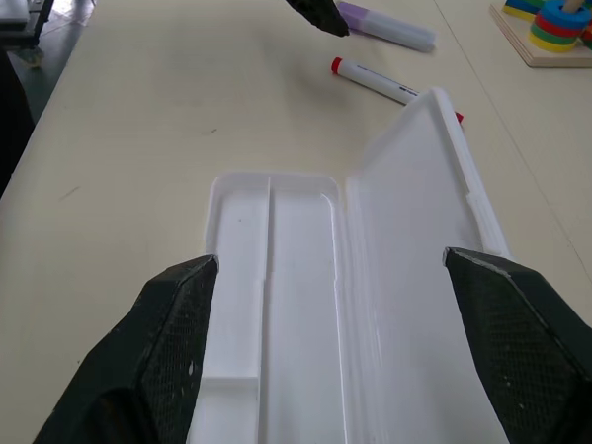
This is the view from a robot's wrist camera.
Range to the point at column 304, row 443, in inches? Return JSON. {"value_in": 7}
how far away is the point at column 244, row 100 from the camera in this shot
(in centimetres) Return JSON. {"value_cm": 33}
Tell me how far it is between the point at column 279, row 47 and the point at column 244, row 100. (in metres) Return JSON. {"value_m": 0.09}
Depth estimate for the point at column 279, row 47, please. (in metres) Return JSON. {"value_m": 0.38}
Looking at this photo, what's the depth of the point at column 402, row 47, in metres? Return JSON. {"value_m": 0.41}
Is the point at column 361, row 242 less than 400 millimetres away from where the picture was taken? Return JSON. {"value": true}
